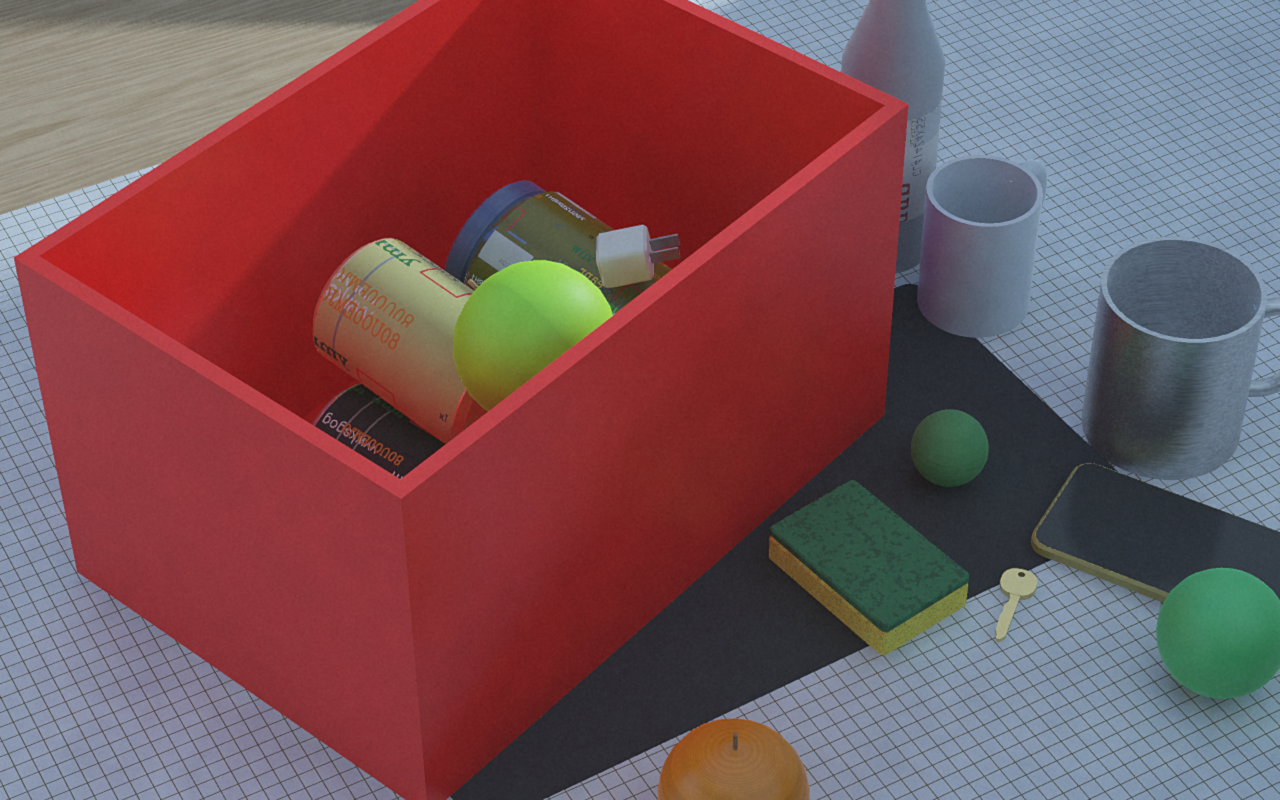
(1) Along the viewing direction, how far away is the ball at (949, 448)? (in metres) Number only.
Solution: 1.51
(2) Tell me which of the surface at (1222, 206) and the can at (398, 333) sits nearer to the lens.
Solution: can at (398, 333)
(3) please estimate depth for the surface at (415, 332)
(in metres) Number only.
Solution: 1.41
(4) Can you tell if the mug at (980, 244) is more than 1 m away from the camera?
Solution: yes
